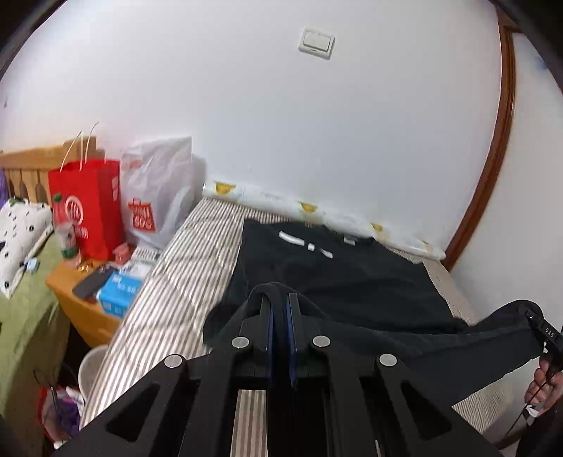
From the camera, how far is the paper roll at pixel (316,211)?
61.5 centimetres
Tell me the distance between point (158,131) and the paper roll at pixel (316,211).
53.6 centimetres
Who's closer to the camera, the black shirt at pixel (334,277) or point (339,180)?
The black shirt at pixel (334,277)
Determine whether the bed at pixel (169,280) is located at a distance greater than 20 centimetres from the camera. (yes/no)
Yes
Given point (158,131) and point (208,70), return the one farther from the camera.
Point (158,131)
How far from the camera would you say point (273,103) is?
49.2 centimetres
